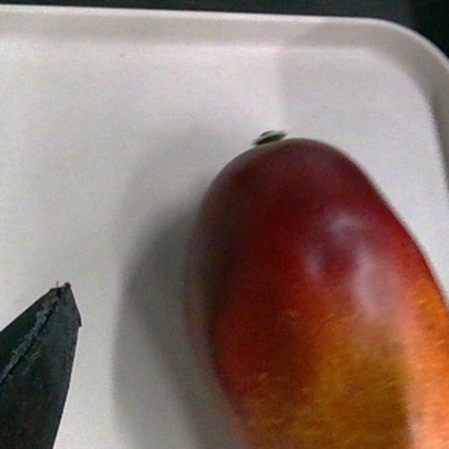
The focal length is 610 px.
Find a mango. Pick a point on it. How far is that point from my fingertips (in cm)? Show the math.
Where the fingertips would meet: at (319, 293), depth: about 10.0 cm
Mango: at (333, 326), depth: about 12.6 cm
Ahead = object depth - fingertip depth = 12.6 - 10.0 = 2.6 cm
Right of the fingertips: about 0.5 cm
Down from the fingertips: about 1.3 cm
Straight-line distance = sqrt(ahead^2 + right^2 + down^2) = sqrt(2.6^2 + 0.5^2 + 1.3^2) = 2.9 cm
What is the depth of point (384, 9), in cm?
23.3
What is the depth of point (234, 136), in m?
0.201
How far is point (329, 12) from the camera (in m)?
0.228
